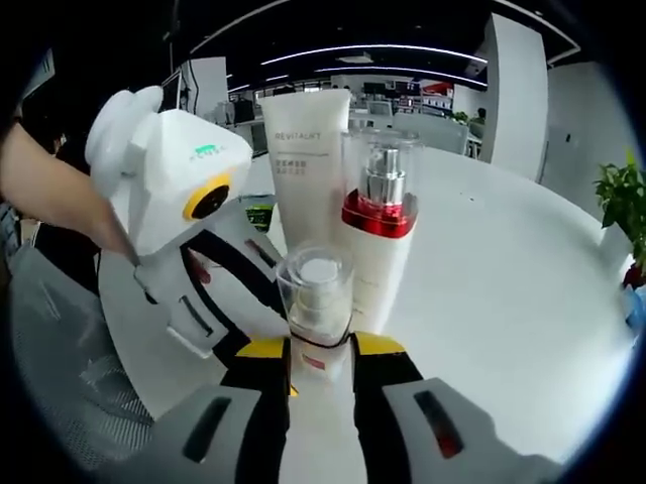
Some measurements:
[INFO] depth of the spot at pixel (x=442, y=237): 11 in
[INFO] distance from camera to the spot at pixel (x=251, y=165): 25 in
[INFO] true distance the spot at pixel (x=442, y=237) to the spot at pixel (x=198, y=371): 14 in
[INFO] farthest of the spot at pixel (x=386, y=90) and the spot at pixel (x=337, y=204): the spot at pixel (x=386, y=90)
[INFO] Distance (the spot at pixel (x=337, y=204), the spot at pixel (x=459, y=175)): 23 in
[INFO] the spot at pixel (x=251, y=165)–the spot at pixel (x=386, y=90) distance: 189 in
